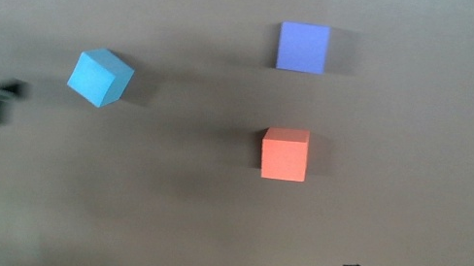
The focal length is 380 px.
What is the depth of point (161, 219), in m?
0.69
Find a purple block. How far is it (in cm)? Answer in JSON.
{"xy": [303, 47], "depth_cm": 48.7}
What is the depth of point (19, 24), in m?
0.62
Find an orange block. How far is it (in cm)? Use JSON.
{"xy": [284, 153], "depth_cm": 54.0}
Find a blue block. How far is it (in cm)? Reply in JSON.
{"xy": [100, 78], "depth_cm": 54.4}
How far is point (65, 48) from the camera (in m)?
0.62
